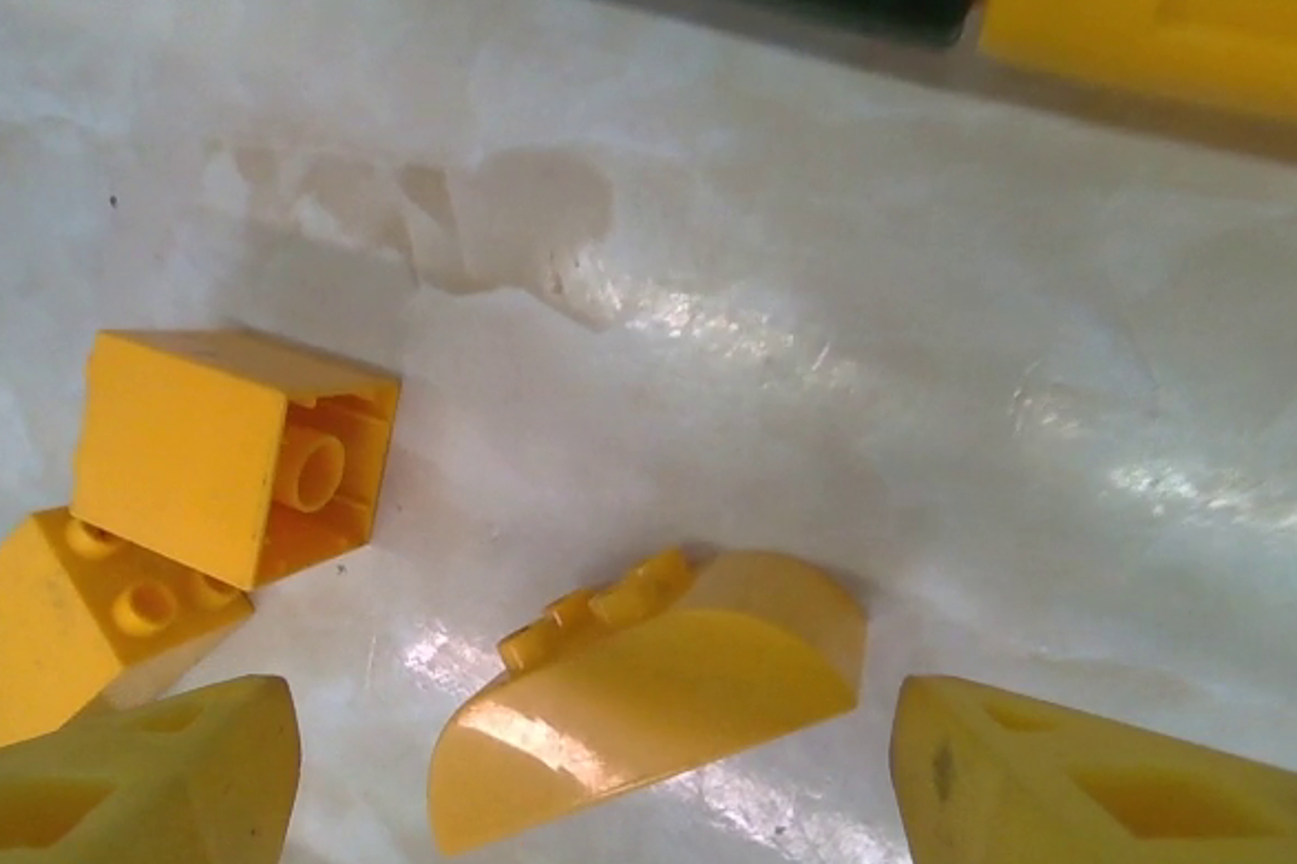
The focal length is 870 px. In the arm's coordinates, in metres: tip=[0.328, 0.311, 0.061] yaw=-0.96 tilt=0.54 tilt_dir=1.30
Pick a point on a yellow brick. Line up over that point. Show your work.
Yellow brick: pixel (233, 447)
Spot straight below the gripper: (645, 665)
Gap right in the image: about -0.064 m
Gap up in the image: about 0.025 m
Image right, in the arm's axes = (cos(yaw), sin(yaw)) = (cos(-0.96), sin(-0.96)) = (0.574, -0.819)
Image up, in the arm's axes = (-sin(yaw), cos(yaw)) = (0.819, 0.574)
Move = gap right * image right + gap up * image up = -0.064 * (0.574, -0.819) + 0.025 * (0.819, 0.574) = (-0.016, 0.067) m
New position = tip + move = (0.328, 0.311) + (-0.016, 0.067) = (0.312, 0.378) m
Length of the move = sqrt((-0.016)^2 + 0.067^2) = 0.069 m
Lined up before moving (within 0.02 m)? 0.069 >= 0.02, so no
